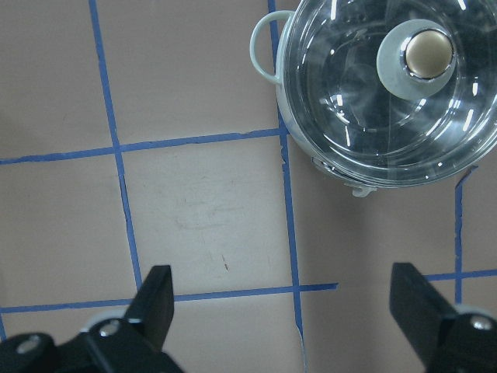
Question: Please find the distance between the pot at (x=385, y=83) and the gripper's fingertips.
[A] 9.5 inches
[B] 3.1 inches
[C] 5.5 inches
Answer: [A] 9.5 inches

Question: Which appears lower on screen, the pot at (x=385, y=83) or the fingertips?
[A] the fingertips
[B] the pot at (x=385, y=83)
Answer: [A] the fingertips

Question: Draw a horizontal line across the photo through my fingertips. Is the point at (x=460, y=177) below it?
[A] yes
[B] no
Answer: [B] no

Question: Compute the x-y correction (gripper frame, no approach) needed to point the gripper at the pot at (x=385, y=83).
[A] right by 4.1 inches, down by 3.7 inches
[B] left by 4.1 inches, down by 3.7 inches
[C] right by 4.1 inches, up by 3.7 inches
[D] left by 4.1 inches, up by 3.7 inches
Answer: [C] right by 4.1 inches, up by 3.7 inches

